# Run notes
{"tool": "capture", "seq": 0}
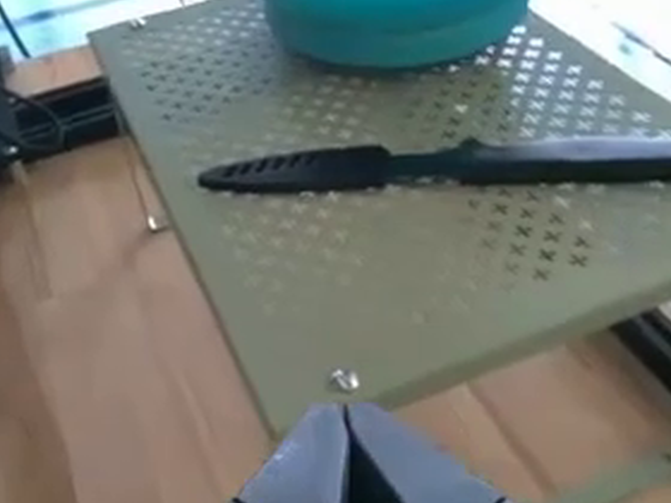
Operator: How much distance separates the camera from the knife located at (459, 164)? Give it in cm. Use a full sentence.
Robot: The knife located at (459, 164) is at a depth of 34cm.
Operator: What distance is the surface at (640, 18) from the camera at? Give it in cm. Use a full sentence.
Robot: The surface at (640, 18) sits 250cm from the camera.
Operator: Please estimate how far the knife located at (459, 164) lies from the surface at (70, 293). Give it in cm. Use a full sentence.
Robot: The vector from the knife located at (459, 164) to the surface at (70, 293) has a length of 30cm.
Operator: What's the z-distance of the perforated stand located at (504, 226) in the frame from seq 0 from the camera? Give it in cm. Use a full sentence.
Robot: The z-distance from the camera to the perforated stand located at (504, 226) in the frame from seq 0 is 32cm.
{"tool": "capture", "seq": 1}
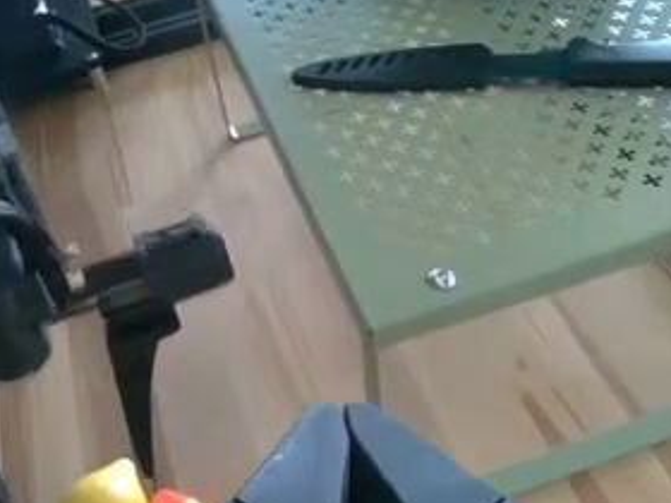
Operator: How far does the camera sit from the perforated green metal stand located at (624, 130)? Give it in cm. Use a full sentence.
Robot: The perforated green metal stand located at (624, 130) has a depth from the camera of 30cm.
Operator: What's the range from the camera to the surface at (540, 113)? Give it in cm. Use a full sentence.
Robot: The surface at (540, 113) appears at a camera distance of 31cm.
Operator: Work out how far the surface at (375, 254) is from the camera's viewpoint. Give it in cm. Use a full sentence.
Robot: Measured from the camera, the surface at (375, 254) is 27cm away.
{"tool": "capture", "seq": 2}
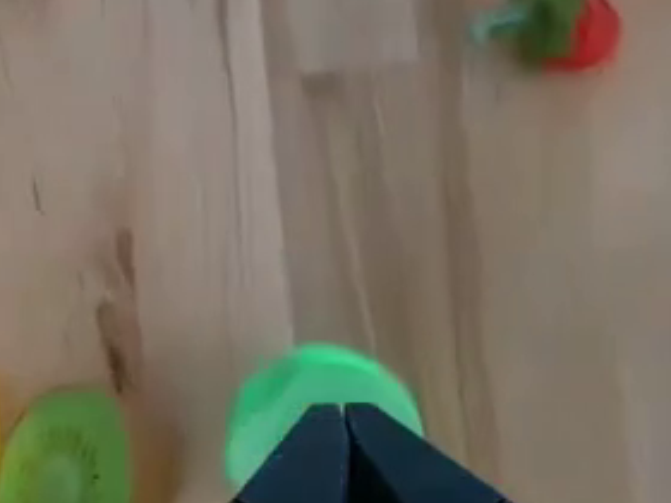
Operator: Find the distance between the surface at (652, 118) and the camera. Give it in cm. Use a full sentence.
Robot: The estimated depth of the surface at (652, 118) from the camera is 22cm.
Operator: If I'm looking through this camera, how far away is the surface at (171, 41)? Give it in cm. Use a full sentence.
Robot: Relative to the camera, the surface at (171, 41) sits at a depth of 22cm.
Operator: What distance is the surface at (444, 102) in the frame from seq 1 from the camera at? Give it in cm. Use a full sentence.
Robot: The z-distance from the camera to the surface at (444, 102) in the frame from seq 1 is 32cm.
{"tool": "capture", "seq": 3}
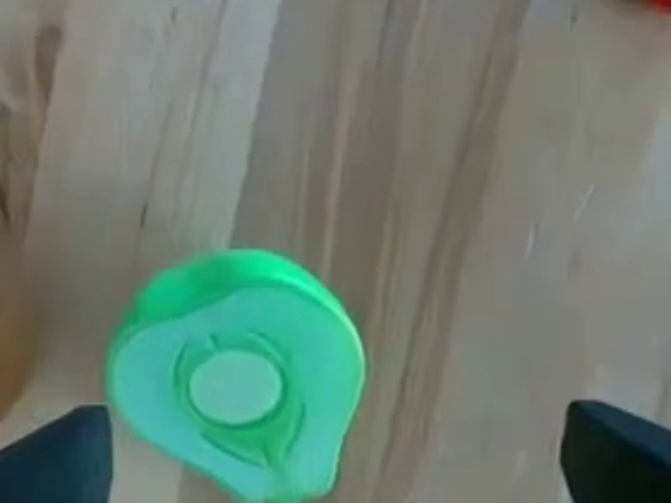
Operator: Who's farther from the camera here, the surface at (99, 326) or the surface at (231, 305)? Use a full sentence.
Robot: Of the surface at (99, 326) and the surface at (231, 305), the one farther from the camera is the surface at (99, 326).
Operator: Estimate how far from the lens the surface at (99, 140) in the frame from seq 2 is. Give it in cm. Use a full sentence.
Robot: The surface at (99, 140) in the frame from seq 2 has a depth from the camera of 22cm.
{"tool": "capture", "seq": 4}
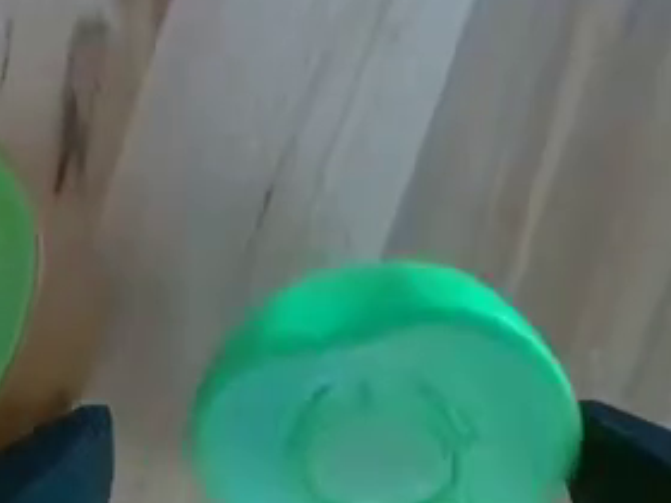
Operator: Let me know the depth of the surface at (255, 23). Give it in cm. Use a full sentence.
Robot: The scene depth at the surface at (255, 23) is 12cm.
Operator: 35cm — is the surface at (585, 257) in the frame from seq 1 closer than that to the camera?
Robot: Yes.
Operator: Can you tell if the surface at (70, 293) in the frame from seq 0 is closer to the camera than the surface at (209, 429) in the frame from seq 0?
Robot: No.
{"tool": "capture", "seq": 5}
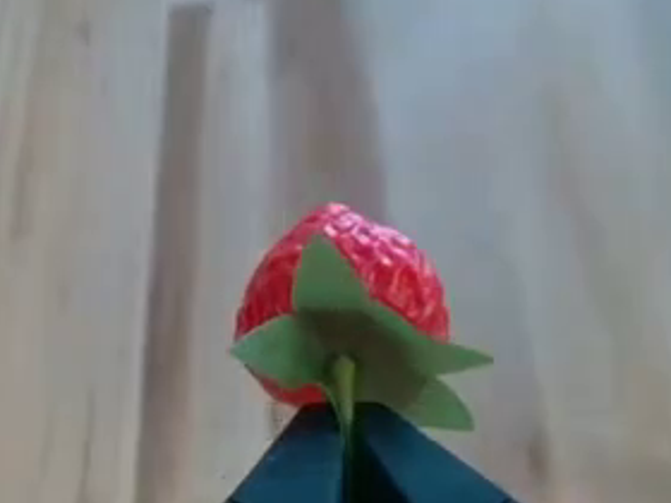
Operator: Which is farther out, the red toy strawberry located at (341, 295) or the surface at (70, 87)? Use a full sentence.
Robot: Between the red toy strawberry located at (341, 295) and the surface at (70, 87), the greater distance from the camera belongs to the surface at (70, 87).
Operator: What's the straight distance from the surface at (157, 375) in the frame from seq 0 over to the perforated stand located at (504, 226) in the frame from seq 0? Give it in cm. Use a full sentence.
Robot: As the crow flies, the surface at (157, 375) in the frame from seq 0 to the perforated stand located at (504, 226) in the frame from seq 0 is 24cm.
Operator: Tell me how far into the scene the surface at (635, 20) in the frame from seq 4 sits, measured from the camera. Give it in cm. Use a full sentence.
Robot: The camera sees the surface at (635, 20) in the frame from seq 4 at a depth of 12cm.
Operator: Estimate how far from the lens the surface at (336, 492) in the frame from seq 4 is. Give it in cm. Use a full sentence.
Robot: Judging by eye, the surface at (336, 492) in the frame from seq 4 is 10cm from the camera.
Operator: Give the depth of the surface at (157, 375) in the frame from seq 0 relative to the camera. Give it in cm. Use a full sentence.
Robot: Relative to the camera, the surface at (157, 375) in the frame from seq 0 sits at a depth of 46cm.
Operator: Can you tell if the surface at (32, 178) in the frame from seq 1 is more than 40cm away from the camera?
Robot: Yes.
